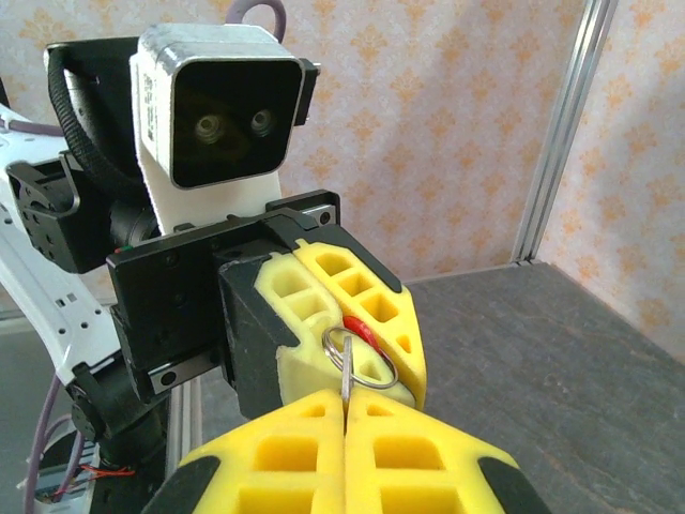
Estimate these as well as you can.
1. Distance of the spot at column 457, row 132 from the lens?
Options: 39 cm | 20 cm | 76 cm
76 cm
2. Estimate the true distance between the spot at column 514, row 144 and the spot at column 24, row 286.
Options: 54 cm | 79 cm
79 cm
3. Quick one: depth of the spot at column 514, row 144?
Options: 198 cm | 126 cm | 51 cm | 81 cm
81 cm
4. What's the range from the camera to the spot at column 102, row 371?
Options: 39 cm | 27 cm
39 cm
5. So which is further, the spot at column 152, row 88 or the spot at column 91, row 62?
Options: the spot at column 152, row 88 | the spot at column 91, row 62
the spot at column 91, row 62
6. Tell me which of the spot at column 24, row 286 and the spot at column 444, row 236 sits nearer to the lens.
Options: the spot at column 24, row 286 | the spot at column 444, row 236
the spot at column 24, row 286
